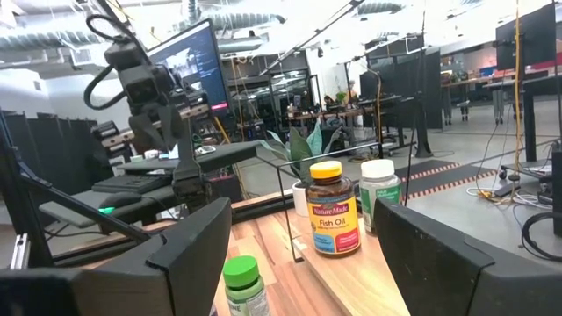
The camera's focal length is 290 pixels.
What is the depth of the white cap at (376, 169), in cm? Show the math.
Real size ≈ 4.9 cm
Edge pixels: (361, 169), (393, 169)
Size in the image = 393 - 361 = 32 px
Depth = focal length · real size / size in the image = 290 · 4.9 / 32 = 44.4 cm
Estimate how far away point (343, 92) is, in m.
4.761
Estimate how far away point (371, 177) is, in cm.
44.8
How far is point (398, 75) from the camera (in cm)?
366.0
